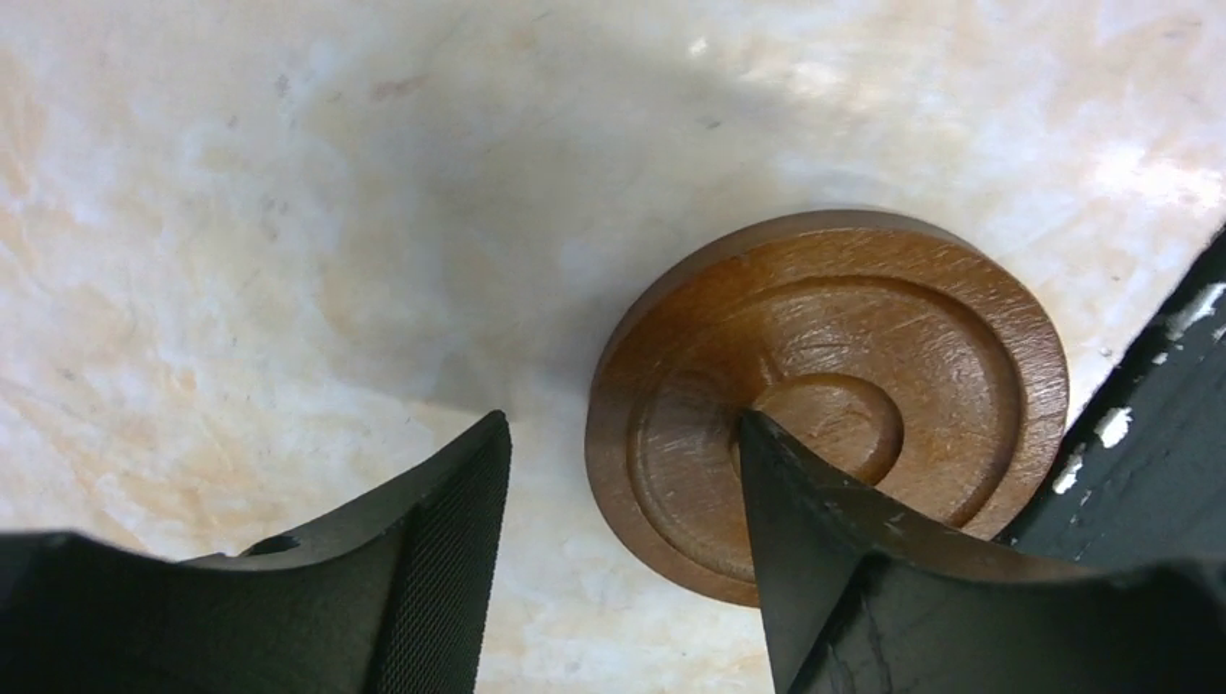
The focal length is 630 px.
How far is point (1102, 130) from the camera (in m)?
0.119
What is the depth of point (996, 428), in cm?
14.3
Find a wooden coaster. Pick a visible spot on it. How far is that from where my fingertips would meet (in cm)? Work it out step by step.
Where the fingertips would meet: pixel (623, 428), depth ≈ 14.9 cm
Wooden coaster: pixel (840, 321), depth ≈ 13.1 cm
Ahead = object depth − fingertip depth = 13.1 − 14.9 = -1.8 cm
Right of the fingertips ≈ 4.6 cm
Down from the fingertips ≈ -2.5 cm
Total distance = √(ahead² + right² + down²) = √((-1.8)² + 4.6² + (-2.5)²) = 5.5 cm
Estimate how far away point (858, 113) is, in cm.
11.9
